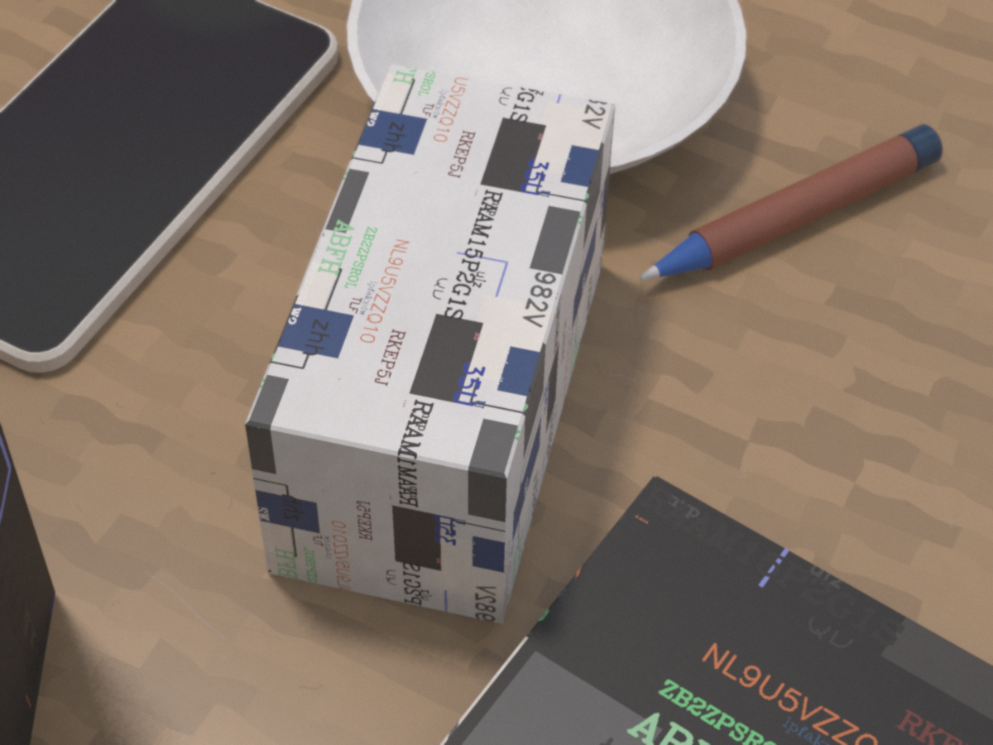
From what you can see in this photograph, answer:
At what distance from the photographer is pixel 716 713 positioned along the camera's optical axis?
46.5 cm

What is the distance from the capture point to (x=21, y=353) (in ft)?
1.773

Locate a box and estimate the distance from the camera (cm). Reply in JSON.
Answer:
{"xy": [434, 343], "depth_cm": 46.8}

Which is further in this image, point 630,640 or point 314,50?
point 314,50

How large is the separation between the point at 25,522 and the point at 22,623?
2.4 centimetres

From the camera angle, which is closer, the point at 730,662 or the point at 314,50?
the point at 730,662

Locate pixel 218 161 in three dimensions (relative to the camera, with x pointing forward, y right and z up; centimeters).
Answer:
(58.6, -8.5, 6.4)

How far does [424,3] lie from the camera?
2.041ft

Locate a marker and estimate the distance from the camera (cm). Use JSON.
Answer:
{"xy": [802, 202], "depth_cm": 57.4}

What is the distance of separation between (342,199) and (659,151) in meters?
0.112

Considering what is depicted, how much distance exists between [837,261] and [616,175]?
0.073m

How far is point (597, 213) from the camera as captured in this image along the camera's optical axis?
1.735 feet

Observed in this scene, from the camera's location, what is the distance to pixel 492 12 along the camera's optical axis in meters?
0.632

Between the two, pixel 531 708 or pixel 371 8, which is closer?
pixel 531 708

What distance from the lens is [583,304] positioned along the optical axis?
542mm

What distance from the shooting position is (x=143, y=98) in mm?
602

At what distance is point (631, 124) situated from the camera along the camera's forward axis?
60.4 centimetres

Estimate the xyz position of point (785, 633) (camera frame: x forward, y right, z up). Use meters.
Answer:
(0.479, 0.072, -0.065)

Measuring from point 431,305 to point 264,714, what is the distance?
11.0cm
